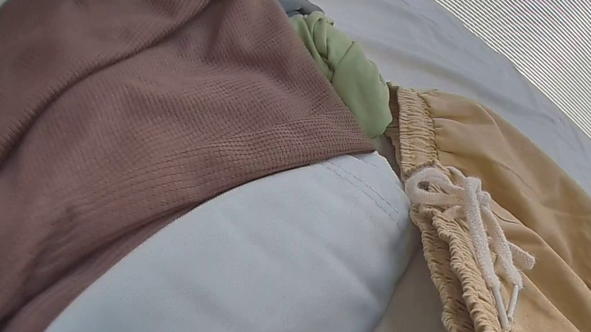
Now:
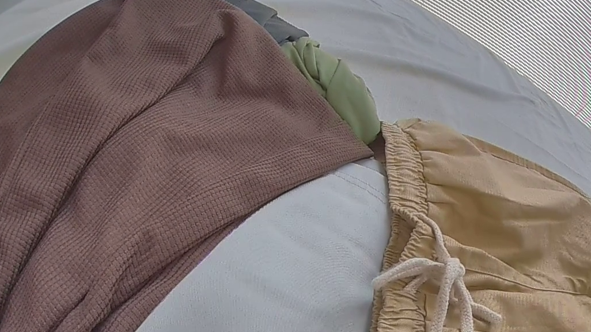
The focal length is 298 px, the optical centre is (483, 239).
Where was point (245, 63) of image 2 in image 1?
[243, 27]
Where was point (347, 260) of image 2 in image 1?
[321, 274]
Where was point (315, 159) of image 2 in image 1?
[301, 144]
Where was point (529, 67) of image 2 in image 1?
[547, 89]
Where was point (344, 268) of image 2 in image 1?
[315, 284]
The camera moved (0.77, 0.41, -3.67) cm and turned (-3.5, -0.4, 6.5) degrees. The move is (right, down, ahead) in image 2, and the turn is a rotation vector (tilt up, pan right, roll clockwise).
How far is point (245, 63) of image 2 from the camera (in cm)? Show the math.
Same point in image 1: (243, 27)
Lens distortion: too large to triangulate
Depth by eye: about 15.6 cm
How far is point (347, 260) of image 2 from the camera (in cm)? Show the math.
Same point in image 1: (321, 274)
Lens distortion: too large to triangulate
Depth by eye: about 16.0 cm
